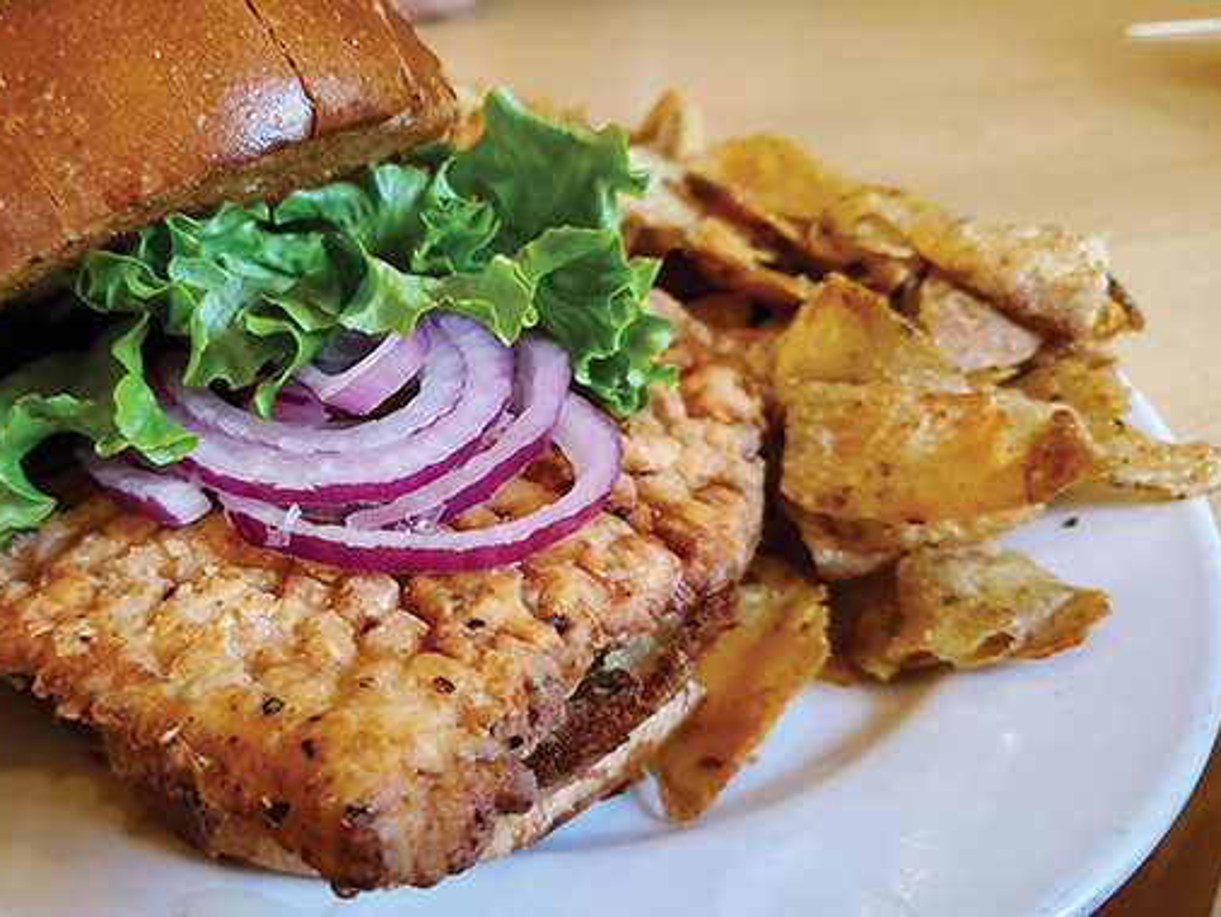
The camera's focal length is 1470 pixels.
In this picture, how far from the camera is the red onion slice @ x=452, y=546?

roughly 22 cm

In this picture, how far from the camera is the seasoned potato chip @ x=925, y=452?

roughly 27 cm

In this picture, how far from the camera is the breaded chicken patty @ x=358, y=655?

roughly 21 cm

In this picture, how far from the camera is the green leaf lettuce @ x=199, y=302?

roughly 22 cm

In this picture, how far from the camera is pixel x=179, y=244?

roughly 22 cm

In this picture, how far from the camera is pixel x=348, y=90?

roughly 22 cm

